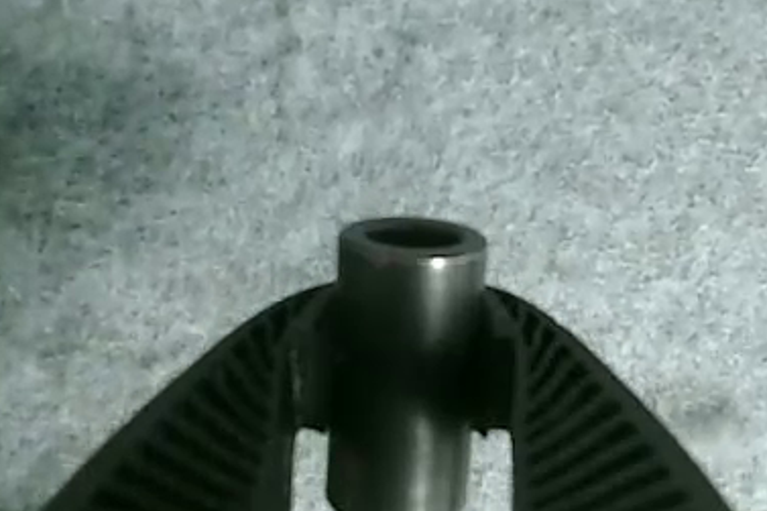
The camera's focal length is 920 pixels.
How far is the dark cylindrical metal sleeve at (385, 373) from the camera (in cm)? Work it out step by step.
True size ≈ 1.7 cm
Opposite edges: (331, 371), (466, 377)
Size in pixels = √((466 - 331)² + (377 - 371)²) = 135 px
Distance from the camera = focal length · true size / size in pixels = 920 · 1.7 / 135 = 11.6 cm
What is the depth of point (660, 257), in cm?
21.1
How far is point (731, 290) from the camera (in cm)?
21.5
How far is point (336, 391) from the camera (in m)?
0.120
